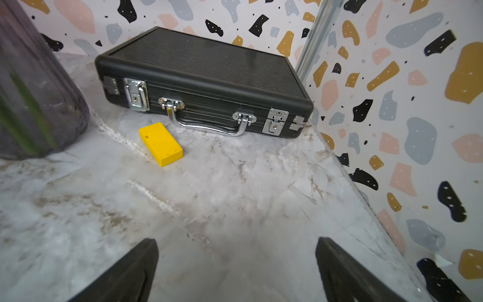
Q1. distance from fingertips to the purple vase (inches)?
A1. 8.3 inches

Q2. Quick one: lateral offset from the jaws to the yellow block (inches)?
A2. 3.8 inches to the left

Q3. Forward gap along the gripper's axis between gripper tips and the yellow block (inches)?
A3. 5.0 inches

